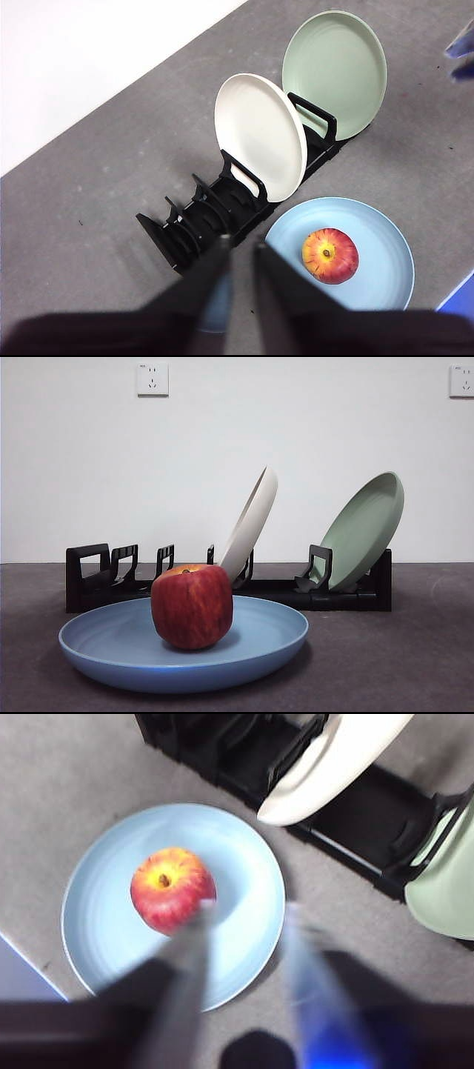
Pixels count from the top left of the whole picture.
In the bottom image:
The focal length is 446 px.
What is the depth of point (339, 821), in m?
0.459
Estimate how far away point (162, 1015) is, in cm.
7.7
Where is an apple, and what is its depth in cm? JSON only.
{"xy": [172, 887], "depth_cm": 36.3}
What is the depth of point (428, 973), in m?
0.392
